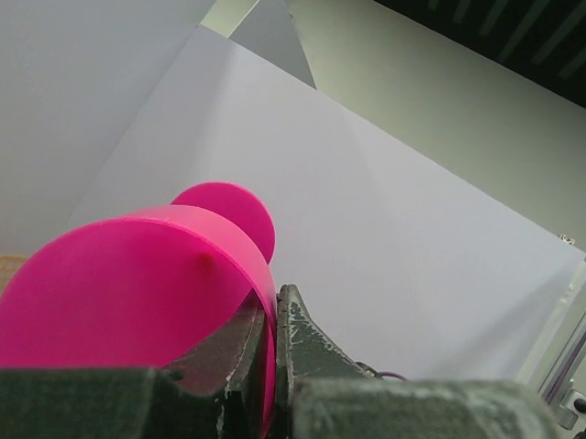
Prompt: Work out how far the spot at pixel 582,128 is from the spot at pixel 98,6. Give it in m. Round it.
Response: 2.32 metres

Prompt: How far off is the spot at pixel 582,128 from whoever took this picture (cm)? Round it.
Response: 216 centimetres

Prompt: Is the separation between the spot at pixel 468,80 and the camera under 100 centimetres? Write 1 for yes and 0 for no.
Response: 0

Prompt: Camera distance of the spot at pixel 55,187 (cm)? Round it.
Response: 91 centimetres

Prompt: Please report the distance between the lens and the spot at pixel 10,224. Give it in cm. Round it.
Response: 86 centimetres

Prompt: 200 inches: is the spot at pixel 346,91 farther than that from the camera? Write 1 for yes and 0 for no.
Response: 0

